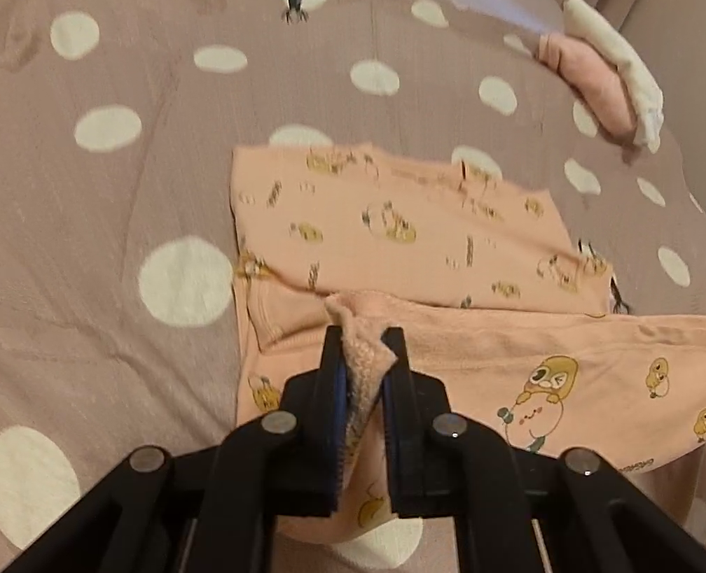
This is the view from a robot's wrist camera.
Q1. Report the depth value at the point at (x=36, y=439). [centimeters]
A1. About 18.3cm.

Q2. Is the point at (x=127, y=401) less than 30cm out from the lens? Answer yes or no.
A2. Yes

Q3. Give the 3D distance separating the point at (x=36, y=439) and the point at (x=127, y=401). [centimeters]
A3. Approximately 6.4cm.

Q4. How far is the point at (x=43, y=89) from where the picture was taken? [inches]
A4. Roughly 13.2in from the viewpoint.

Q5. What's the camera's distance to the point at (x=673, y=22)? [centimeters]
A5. It's about 100.1cm away.

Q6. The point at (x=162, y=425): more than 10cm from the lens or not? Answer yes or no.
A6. Yes

